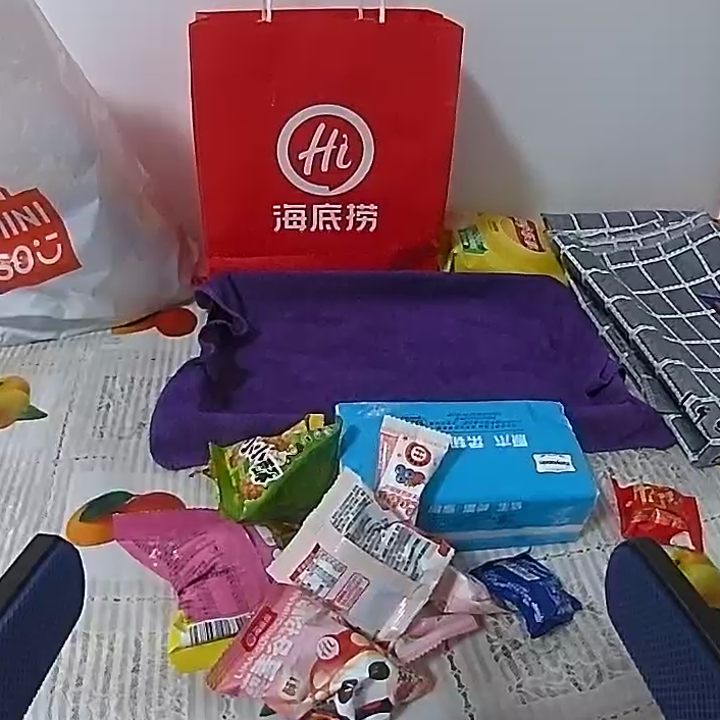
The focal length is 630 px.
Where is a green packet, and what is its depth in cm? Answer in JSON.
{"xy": [268, 479], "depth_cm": 32.5}
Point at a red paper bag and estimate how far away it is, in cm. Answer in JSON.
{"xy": [319, 111], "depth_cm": 50.0}
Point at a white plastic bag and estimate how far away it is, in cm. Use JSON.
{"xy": [8, 180], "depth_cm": 43.3}
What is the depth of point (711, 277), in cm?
60.4
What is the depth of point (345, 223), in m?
0.565
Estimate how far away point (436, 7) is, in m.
0.567
